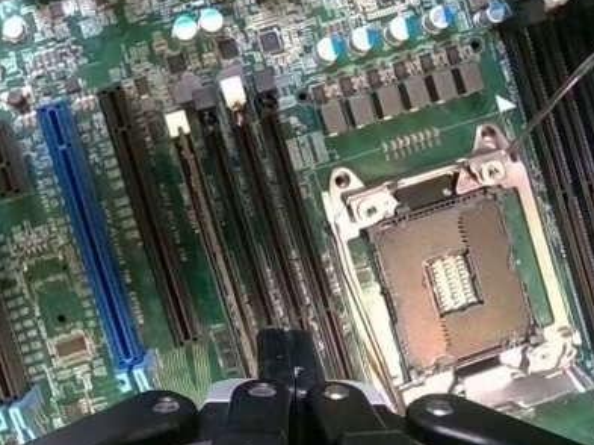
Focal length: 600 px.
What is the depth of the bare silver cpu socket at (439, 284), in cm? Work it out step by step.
Actual span ≈ 7.8 cm
Endpoints: (351, 310), (551, 251)
Span in pixels = √((551 - 351)² + (310 - 251)²) = 209 px
Depth = focal length × actual span / span in pixels = 600 × 7.8 / 209 = 22.4 cm
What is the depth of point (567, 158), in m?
0.216
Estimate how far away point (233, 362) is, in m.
0.208
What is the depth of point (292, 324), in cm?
20.6
